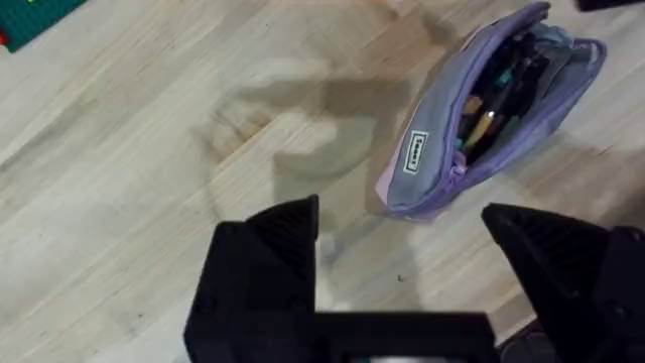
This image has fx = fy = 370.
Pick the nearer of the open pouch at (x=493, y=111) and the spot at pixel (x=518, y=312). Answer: The open pouch at (x=493, y=111)
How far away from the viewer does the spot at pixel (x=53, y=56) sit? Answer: Approximately 37.2 cm
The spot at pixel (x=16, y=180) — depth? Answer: Approximately 38.7 cm
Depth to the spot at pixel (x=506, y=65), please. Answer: Approximately 35.9 cm
